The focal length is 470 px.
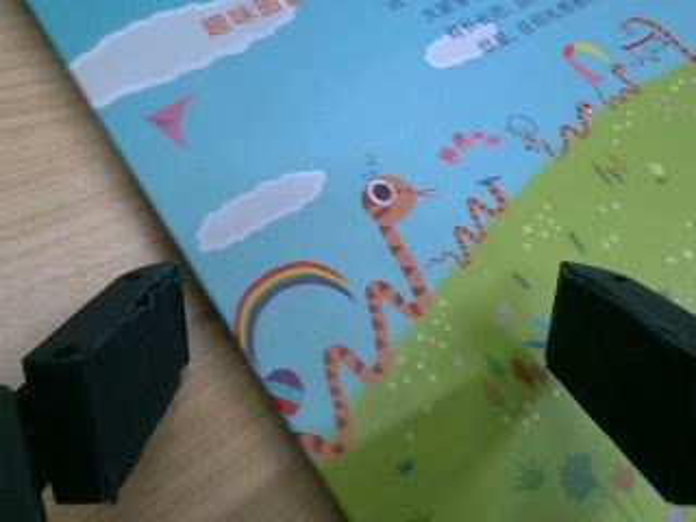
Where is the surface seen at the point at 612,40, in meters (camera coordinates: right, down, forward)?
(0.075, -0.063, 0.137)

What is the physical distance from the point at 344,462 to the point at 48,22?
0.123 m

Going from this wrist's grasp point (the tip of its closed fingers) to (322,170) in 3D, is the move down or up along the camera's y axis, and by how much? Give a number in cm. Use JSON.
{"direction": "up", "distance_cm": 2.7}

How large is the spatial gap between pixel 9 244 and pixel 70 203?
1.5cm

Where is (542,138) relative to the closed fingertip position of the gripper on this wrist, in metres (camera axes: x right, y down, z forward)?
(0.043, -0.037, 0.002)

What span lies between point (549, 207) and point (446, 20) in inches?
2.26

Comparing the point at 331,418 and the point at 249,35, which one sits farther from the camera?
the point at 249,35

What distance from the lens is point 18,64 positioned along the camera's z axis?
0.378 ft

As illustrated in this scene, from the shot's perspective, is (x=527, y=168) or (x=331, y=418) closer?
(x=331, y=418)

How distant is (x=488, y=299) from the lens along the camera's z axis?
0.324ft

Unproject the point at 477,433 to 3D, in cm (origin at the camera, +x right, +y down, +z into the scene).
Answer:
(2.5, 3.3, 9.1)

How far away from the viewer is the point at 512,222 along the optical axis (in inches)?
4.14

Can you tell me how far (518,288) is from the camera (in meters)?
0.101

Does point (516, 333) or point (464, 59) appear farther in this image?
point (464, 59)

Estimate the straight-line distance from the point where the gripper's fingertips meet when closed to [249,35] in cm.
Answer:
7.2

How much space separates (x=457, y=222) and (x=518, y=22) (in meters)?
0.068

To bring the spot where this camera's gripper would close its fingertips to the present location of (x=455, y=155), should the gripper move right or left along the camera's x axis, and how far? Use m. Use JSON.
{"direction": "right", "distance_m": 0.021}

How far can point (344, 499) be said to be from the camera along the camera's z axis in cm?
8.2

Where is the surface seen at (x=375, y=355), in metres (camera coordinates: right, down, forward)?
(0.005, 0.018, 0.090)

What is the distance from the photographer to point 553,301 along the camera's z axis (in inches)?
4.00

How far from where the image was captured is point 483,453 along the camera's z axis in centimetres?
9.0

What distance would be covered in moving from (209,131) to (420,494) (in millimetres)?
83

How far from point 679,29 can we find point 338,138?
133 millimetres

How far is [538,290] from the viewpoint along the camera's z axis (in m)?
0.102

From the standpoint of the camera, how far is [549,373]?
0.097m
